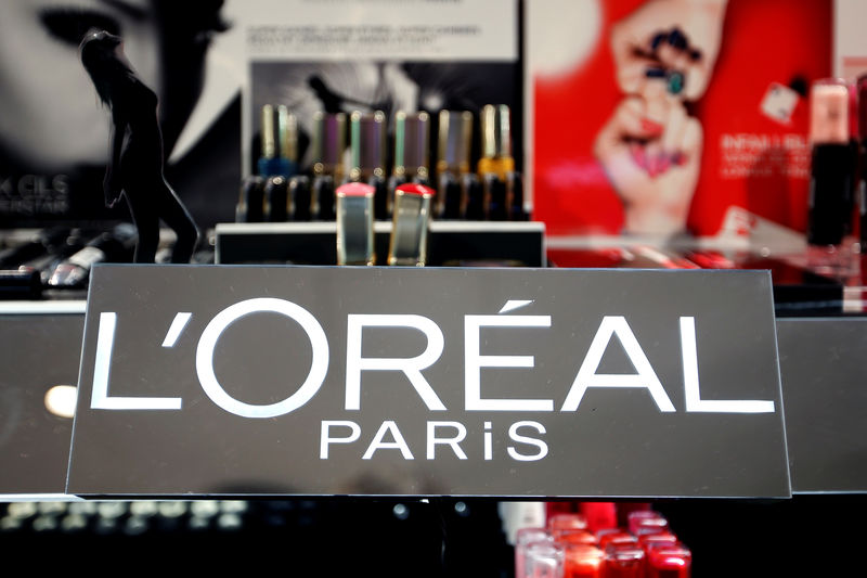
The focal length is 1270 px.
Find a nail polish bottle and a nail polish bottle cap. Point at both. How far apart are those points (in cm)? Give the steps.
Nail polish bottle: pixel (454, 165), depth ~ 79.8 cm
Nail polish bottle cap: pixel (367, 144), depth ~ 80.3 cm
Offset across the image ~ 5.6 cm
Depth offset = 80.3 - 79.8 = 0.5 cm
Straight-line distance = sqrt(offset across the image**2 + depth offset**2) = sqrt(5.6**2 + 0.5**2) = 5.6 cm
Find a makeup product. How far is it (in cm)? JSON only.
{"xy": [829, 164], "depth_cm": 79.1}
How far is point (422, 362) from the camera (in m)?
0.433
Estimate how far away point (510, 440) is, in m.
0.429
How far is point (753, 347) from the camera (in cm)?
43.8
